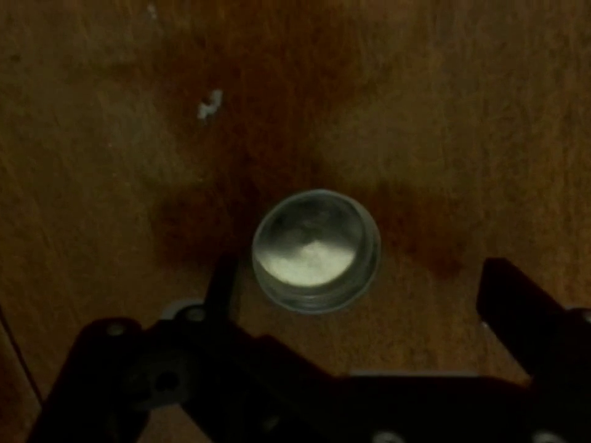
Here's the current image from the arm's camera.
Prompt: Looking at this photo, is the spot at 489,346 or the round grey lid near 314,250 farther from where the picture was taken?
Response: the spot at 489,346

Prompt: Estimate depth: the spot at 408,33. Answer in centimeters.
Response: 14.6 centimeters

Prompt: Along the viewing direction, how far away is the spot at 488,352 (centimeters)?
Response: 18.9 centimeters

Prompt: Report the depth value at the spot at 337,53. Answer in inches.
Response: 5.7 inches

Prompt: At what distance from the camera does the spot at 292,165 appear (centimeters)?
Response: 15.3 centimeters

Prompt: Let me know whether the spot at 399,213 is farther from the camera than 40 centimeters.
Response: no

